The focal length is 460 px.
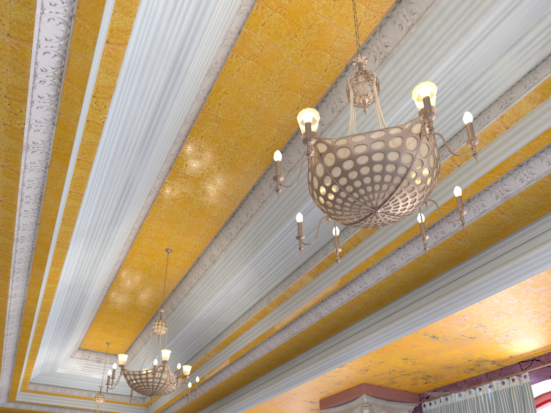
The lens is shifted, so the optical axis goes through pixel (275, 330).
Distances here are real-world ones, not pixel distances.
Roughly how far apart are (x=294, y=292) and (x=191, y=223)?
5.13ft

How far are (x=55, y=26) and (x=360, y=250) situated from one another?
124 inches

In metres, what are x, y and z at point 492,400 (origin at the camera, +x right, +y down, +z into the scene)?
(2.65, 0.86, 5.63)

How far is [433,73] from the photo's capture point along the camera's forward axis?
339 cm

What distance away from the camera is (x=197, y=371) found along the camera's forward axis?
8364 millimetres

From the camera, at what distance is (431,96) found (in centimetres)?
216

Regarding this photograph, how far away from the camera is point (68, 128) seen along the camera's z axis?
10.4ft

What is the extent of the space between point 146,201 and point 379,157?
3.63 m

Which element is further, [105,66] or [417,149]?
[105,66]

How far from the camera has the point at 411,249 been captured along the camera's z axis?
14.5 feet

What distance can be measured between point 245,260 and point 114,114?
2.49 metres

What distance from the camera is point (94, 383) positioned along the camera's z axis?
10.3 metres

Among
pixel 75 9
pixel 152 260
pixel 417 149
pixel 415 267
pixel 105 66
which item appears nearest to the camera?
pixel 417 149

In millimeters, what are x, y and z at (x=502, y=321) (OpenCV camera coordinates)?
(2204, -88, 4478)

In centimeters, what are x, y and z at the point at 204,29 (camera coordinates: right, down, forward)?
(-47, -202, 309)

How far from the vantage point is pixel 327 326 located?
593cm

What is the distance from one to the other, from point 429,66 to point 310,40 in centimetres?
97

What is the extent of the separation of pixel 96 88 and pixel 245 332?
4163 mm

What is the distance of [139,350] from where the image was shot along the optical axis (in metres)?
9.35

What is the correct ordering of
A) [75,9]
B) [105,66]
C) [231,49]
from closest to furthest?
1. [75,9]
2. [105,66]
3. [231,49]

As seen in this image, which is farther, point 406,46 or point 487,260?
point 487,260

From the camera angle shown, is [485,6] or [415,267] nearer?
[485,6]

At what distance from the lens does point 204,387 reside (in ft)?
28.2
